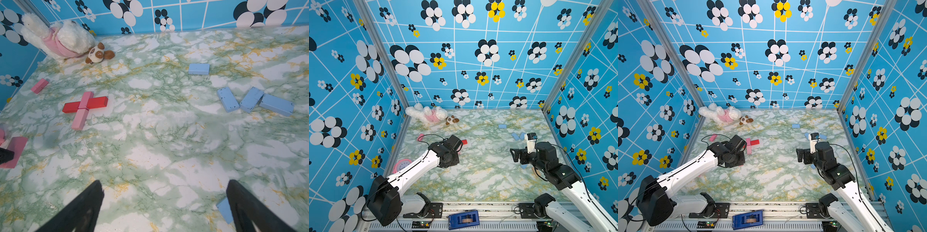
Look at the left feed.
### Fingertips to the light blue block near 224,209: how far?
212 mm

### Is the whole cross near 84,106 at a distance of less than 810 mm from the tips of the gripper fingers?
Yes

